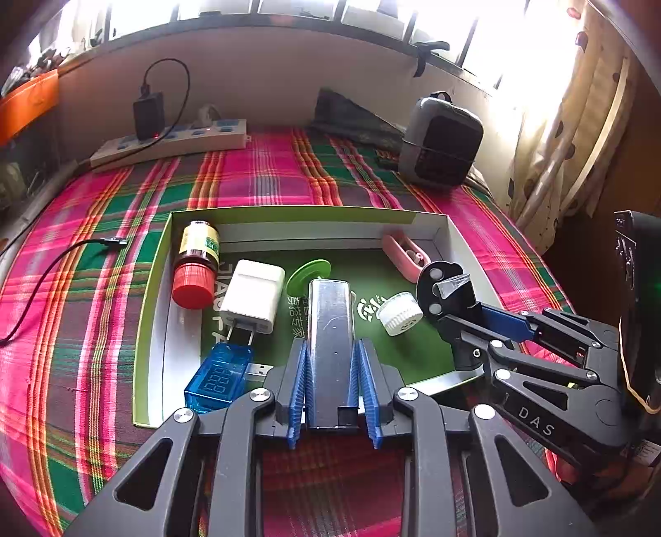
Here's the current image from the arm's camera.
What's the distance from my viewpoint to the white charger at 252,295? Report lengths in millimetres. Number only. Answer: 147
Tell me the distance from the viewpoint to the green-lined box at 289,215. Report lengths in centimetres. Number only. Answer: 18.8
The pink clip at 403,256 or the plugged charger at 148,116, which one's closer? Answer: pink clip
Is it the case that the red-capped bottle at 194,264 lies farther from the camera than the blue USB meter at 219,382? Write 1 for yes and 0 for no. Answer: 1
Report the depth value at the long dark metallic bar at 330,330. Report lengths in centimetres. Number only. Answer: 11.6
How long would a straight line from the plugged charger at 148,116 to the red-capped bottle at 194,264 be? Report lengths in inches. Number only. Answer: 11.8
